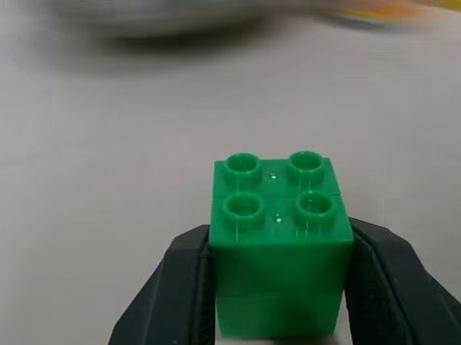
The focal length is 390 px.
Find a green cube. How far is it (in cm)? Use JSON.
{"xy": [279, 248], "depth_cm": 8.5}
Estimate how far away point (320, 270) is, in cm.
9.0
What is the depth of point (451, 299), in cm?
6.5
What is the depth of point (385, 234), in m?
0.081
